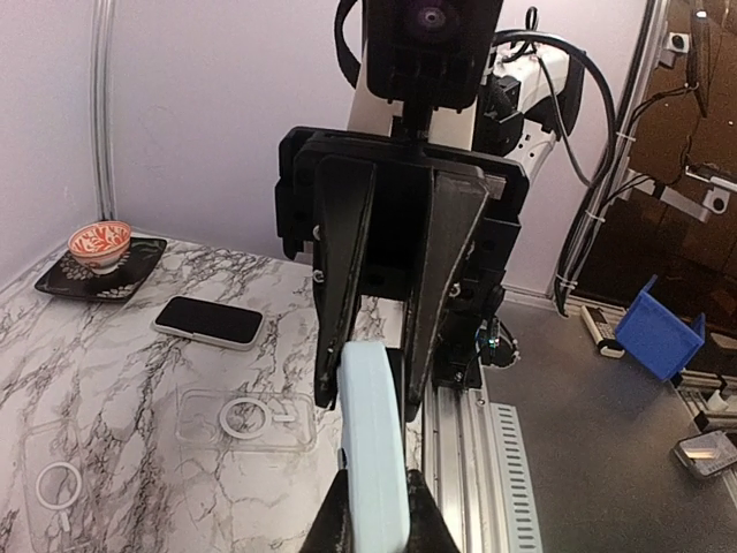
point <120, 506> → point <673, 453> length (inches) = 27.6
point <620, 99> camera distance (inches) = 21.6
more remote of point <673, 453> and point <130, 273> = point <130, 273>
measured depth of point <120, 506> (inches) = 10.5
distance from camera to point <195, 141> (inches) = 26.5
